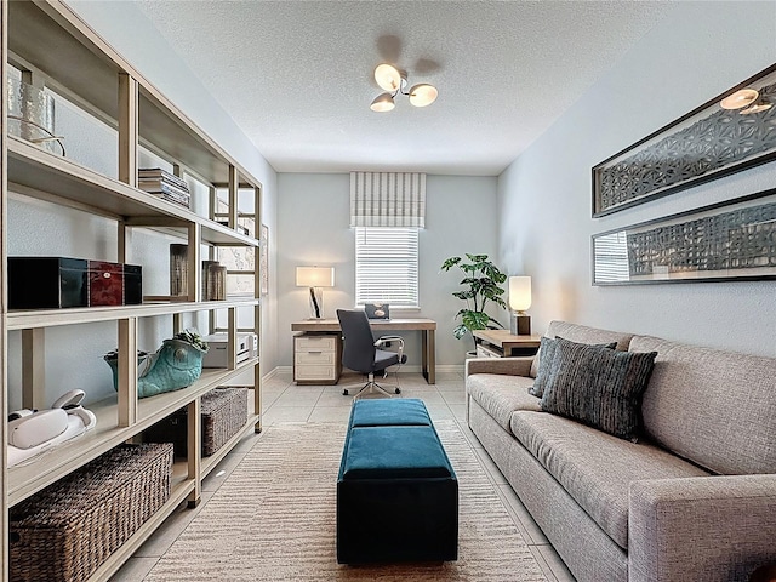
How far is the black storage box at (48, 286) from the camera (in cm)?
122.3
